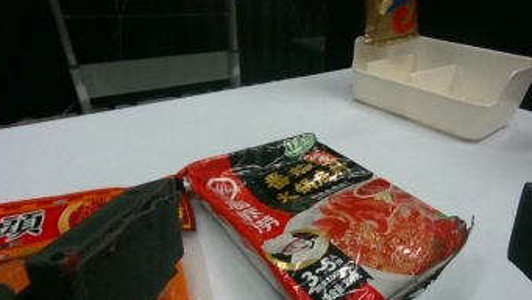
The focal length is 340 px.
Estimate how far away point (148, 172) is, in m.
0.328
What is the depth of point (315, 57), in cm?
177.7
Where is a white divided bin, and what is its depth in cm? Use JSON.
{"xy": [454, 85], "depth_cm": 53.5}
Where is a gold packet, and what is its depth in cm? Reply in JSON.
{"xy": [390, 28], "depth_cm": 49.3}
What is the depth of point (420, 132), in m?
0.454
